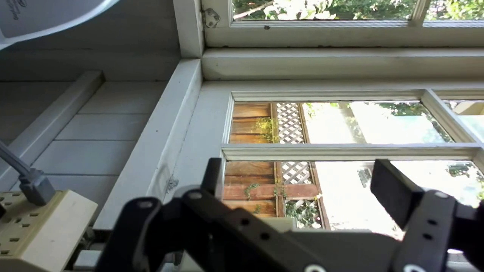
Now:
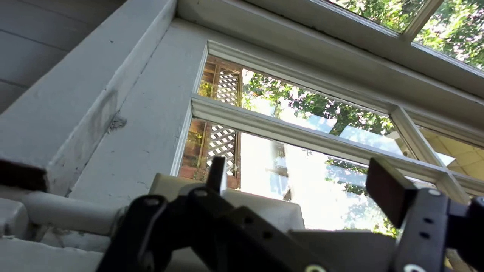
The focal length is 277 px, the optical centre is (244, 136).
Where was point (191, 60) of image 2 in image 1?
[219, 115]
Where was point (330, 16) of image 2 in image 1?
[331, 32]
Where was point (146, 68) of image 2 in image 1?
[187, 134]
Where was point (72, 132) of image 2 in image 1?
hidden
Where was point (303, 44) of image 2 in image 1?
[312, 65]
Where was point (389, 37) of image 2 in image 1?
[397, 28]
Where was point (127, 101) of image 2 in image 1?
[177, 165]
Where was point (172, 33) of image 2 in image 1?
[203, 97]
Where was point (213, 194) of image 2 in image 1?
on the gripper
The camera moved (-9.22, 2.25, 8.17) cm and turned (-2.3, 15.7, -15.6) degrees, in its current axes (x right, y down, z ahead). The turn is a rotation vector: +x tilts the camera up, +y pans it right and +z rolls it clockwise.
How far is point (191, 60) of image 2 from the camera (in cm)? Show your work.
Match in image 1: (219, 115)
Lens distortion: small
Without the rotation = (219, 115) rotated by (2.3, -15.7, 15.6) degrees = (148, 85)
Shift in x = 148 - 191 = -43 px
Pixels from centre = 148 - 244 = -96 px
Depth = (focal length * move right - pixels from centre * move ahead) / shift = (277 * (-9.22) - (-96) * 8.17) / (-43) = (-2553.94 - (-784.32)) / (-43) = -1769.62 / (-43) = 41.2 cm
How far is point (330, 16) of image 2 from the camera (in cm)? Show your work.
Match in image 1: (331, 32)
Lens distortion: small
Without the rotation = (331, 32) rotated by (2.3, -15.7, 15.6) degrees = (279, 42)
Shift in x = 279 - 330 = -51 px
Pixels from centre = 279 - 244 = 35 px
Depth = (focal length * move right - pixels from centre * move ahead) / shift = (277 * (-9.22) - 35 * 8.17) / (-51) = (-2553.94 - 285.95) / (-51) = -2839.89 / (-51) = 55.7 cm
